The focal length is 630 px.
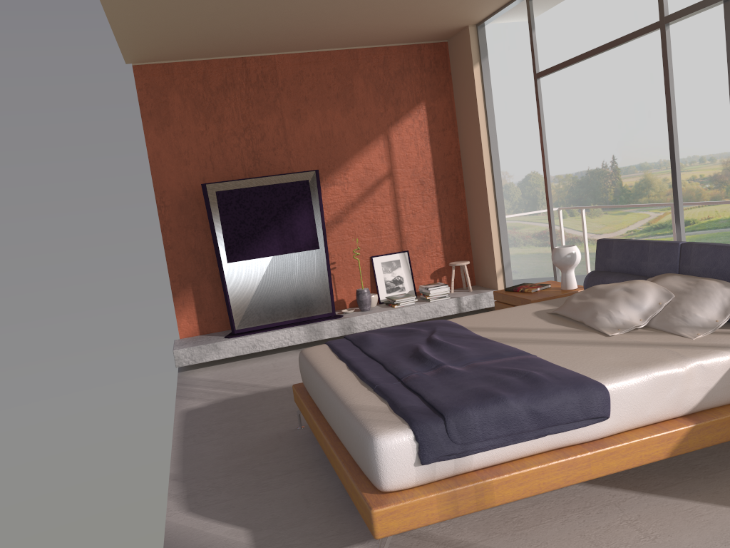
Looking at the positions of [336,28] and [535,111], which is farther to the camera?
[535,111]

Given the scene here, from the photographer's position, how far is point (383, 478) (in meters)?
2.52

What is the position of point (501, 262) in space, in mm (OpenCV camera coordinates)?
(1531, -132, 7089)

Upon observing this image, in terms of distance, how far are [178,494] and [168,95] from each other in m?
4.44

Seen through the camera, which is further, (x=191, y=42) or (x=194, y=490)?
(x=191, y=42)

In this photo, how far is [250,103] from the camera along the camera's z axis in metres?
6.79

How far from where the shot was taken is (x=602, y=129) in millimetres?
21961

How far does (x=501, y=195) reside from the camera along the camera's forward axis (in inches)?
275

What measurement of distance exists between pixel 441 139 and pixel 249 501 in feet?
16.9

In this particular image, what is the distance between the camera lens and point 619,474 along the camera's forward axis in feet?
10.1

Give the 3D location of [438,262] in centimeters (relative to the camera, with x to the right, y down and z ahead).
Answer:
(87, -13, 751)

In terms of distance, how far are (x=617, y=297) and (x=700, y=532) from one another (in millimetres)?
1471

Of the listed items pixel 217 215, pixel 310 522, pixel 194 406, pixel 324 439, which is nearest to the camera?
pixel 310 522

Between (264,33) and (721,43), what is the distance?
19.4 metres

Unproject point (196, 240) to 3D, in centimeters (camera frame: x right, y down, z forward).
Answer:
(-180, -36, 675)

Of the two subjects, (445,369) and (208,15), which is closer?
(445,369)

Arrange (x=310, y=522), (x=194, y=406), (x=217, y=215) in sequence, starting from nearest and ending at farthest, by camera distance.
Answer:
(x=310, y=522) < (x=194, y=406) < (x=217, y=215)

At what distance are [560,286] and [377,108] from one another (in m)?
3.16

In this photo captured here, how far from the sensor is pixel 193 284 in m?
6.78

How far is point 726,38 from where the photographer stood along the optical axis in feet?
12.7

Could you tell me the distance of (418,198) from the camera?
7.38 meters

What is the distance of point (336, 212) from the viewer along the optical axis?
7.14m

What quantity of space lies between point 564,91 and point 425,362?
69.8ft
